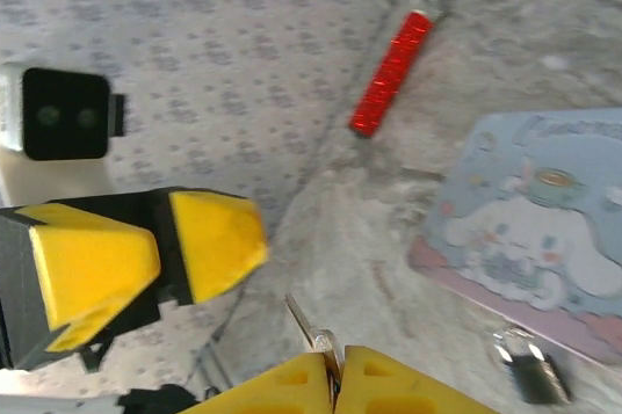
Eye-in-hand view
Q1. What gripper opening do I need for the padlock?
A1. 0.027 metres

